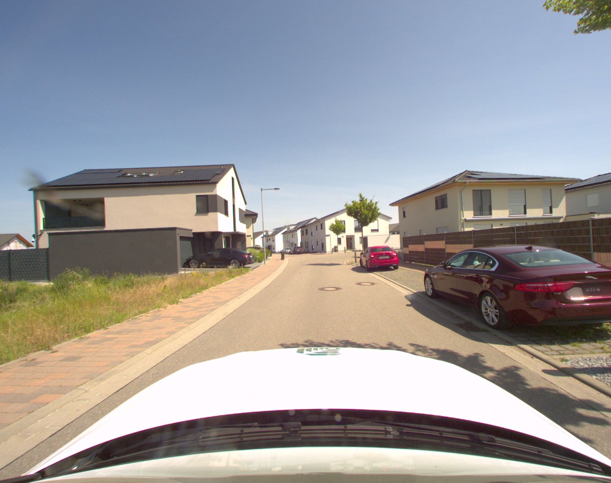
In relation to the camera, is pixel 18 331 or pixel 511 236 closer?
pixel 18 331

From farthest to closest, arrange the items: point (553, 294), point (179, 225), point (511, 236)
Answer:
point (179, 225)
point (511, 236)
point (553, 294)

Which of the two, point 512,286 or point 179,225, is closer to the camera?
point 512,286

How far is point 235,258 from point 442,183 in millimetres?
18978

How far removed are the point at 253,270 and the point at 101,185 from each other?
14077 millimetres

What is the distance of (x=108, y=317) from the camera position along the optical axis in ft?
18.9

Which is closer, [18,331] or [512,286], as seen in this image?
[512,286]

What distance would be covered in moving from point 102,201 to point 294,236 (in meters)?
54.7

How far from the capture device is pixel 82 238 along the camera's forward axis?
59.6ft

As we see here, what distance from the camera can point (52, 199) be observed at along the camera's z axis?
2077cm

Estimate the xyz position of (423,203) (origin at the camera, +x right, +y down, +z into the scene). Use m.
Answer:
(11.44, -3.61, 25.44)

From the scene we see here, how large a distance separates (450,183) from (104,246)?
24976mm

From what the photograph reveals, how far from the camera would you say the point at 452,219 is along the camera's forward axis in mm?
21423

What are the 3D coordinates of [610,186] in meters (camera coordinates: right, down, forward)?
(29.31, -5.16, 24.69)

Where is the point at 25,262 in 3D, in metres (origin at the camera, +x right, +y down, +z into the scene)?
(-18.25, 1.40, 18.20)

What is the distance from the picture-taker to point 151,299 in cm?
776

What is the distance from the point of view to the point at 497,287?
4456mm

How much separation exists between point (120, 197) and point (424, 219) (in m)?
25.9

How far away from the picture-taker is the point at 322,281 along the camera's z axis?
37.6 feet

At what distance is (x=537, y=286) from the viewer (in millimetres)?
3893

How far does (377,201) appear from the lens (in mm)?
20092

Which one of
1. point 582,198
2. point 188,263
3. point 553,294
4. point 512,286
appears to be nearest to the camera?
point 553,294

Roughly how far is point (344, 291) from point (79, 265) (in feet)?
61.2
